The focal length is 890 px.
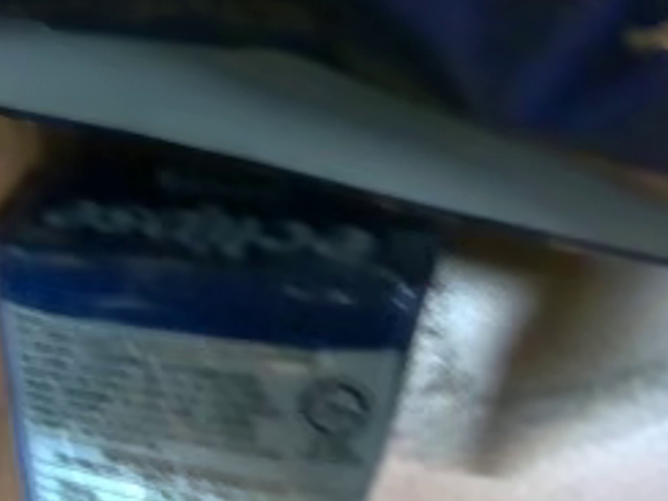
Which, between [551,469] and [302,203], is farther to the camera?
[551,469]

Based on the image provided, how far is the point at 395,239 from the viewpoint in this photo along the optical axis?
7.7 cm

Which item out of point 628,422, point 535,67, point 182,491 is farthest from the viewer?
point 628,422

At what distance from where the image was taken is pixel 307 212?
78 mm

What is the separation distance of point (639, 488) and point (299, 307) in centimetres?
5.8

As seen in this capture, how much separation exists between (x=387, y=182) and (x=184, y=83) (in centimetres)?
1.9

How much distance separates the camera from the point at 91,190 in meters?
0.08

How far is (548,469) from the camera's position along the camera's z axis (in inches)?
4.28

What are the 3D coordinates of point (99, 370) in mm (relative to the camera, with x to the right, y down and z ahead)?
(-21, 11, 75)

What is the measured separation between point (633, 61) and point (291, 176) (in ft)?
0.10

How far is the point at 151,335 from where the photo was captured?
73 millimetres

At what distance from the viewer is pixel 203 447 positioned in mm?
78

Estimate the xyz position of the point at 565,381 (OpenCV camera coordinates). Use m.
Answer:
(0.024, 0.014, 0.102)

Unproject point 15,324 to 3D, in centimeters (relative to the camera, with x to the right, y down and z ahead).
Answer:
(-2.8, 0.6, 7.4)

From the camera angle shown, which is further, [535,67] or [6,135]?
[6,135]

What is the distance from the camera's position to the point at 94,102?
0.244 feet

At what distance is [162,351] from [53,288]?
1.1 centimetres

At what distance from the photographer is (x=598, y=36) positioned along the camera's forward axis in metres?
0.06

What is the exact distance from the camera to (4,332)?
7.5 cm

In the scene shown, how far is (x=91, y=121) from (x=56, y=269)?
0.044 ft

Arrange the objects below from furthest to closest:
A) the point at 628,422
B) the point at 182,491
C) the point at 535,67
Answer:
the point at 628,422, the point at 182,491, the point at 535,67

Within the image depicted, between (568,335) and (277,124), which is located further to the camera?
(568,335)
